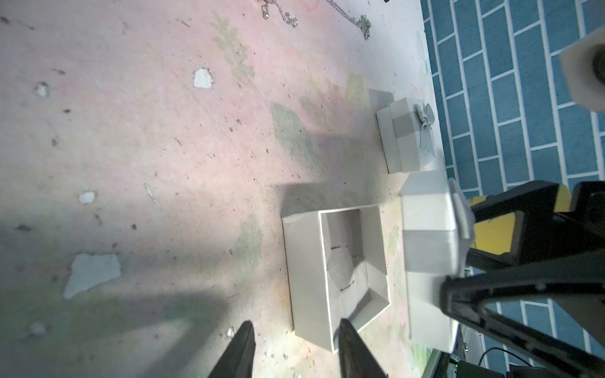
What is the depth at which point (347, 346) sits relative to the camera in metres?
0.077

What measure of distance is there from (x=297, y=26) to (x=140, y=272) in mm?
184

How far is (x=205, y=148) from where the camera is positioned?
0.106 m

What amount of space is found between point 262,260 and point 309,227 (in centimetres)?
3.3

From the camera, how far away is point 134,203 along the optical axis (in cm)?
8.4

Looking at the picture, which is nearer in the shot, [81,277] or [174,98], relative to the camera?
[81,277]

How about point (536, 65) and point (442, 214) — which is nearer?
point (442, 214)

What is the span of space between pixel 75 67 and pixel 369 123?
0.228 metres

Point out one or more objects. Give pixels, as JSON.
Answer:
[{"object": "necklace", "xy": [363, 23]}]

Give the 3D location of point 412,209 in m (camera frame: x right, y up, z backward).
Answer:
(0.053, -0.003, -0.096)

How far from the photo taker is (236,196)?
115 mm

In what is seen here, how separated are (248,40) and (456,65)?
22.58 inches

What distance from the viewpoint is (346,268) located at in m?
0.157

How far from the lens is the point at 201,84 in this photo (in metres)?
0.107

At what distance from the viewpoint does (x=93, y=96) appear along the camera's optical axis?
0.079 metres

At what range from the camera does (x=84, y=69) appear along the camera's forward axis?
0.256 ft

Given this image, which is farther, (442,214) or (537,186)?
(537,186)

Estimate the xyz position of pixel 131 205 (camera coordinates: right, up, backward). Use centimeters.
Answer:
(-6.5, -0.1, -8.4)
